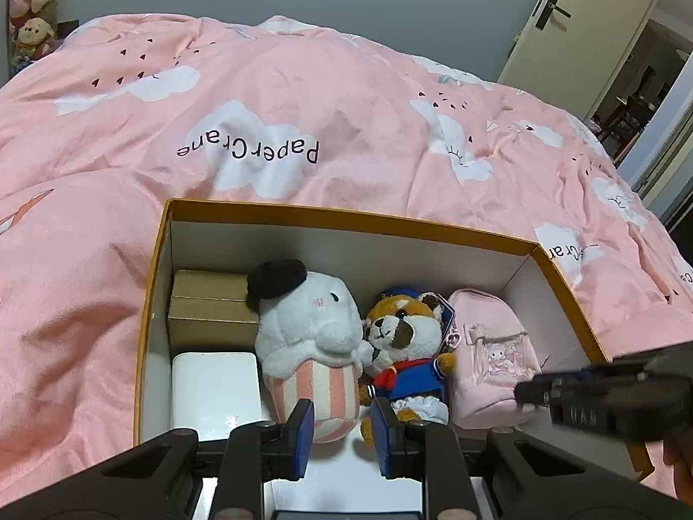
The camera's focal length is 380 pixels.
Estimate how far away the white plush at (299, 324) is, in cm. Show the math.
Physical size ≈ 6.7 cm
Endpoints: (258, 327), (361, 322)
Size in the image = sqrt((361 - 258)^2 + (327 - 322)^2) = 103 px
Depth = focal length * physical size / size in the image = 380 * 6.7 / 103 = 24.7 cm
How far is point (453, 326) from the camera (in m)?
0.29
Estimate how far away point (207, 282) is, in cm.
24.0
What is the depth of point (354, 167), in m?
0.40
